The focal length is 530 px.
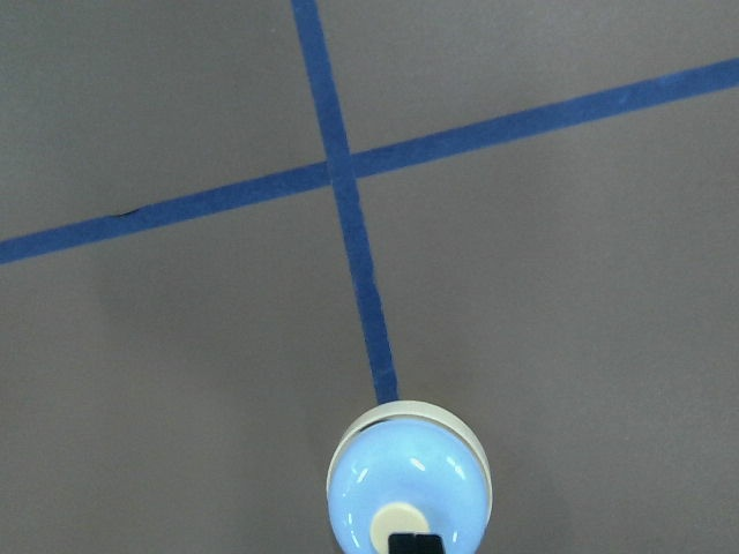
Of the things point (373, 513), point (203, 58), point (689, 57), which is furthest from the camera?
point (203, 58)

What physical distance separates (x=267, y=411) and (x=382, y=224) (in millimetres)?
98

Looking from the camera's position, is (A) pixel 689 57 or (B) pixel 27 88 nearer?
(A) pixel 689 57

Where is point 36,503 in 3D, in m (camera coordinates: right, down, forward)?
(-0.160, 0.110, 0.254)

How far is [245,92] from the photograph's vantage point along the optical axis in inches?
8.87

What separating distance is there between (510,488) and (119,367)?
0.18m

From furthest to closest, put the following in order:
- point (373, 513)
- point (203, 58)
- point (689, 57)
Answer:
point (203, 58) > point (689, 57) > point (373, 513)

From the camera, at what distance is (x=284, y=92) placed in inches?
8.79

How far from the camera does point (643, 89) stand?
0.20 meters

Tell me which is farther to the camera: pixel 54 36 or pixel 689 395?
pixel 54 36

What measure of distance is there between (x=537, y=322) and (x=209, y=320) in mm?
141

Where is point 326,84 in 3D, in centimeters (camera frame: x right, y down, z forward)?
(-1.8, -7.9, 22.1)

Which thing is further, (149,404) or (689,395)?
(149,404)

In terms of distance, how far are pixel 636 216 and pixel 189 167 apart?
0.608 ft

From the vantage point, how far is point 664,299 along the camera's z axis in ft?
0.69

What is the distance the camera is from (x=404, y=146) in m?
0.22

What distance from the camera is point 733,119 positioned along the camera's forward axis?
0.20m

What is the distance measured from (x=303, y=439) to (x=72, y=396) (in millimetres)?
111

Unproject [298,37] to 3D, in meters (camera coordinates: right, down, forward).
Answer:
(-0.029, -0.098, 0.220)

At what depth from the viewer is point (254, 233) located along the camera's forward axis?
9.12 inches

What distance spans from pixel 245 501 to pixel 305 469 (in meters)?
0.03

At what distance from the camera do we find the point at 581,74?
20.7cm

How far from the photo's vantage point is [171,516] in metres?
0.25
